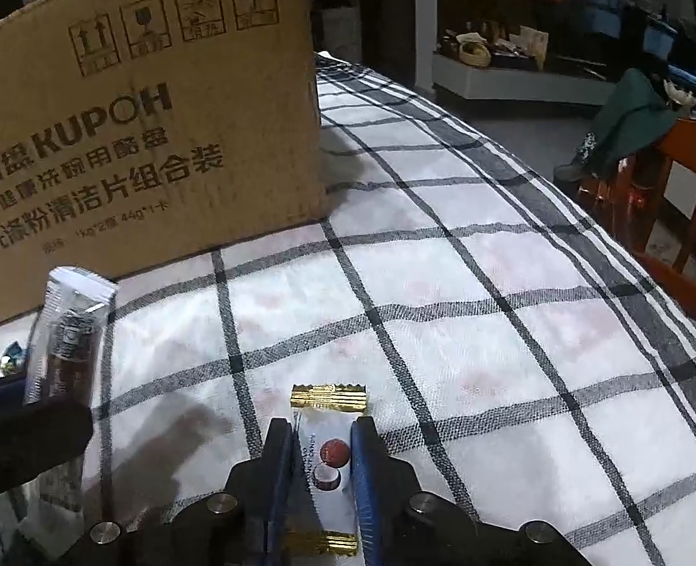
1. How far would I have to move to get from the checked tabletop at (473, 332) to the white gold-ended candy packet at (329, 465) in a straight line?
(A) 144mm
(B) 83mm
(B) 83mm
2. Roughly how far is the surface at (528, 356) from the surface at (173, 351) in the actual scene?
(A) 151mm
(B) 214mm
(A) 151mm
3. What is the Euclidean distance between the surface at (495, 218) and the surface at (226, 133)?
(A) 153mm
(B) 75mm
(A) 153mm
4. Compute the depth of the white gold-ended candy packet at (329, 465) in camera coordinates.
(A) 233mm
(B) 112mm
(B) 112mm
5. Range to the checked tabletop at (473, 332)?
(A) 158mm
(B) 291mm
(C) 85mm
(A) 158mm
6. Which is farther away in this picture, the surface at (35, 263) or the surface at (617, 401)?
(A) the surface at (35, 263)
(B) the surface at (617, 401)
(A) the surface at (35, 263)
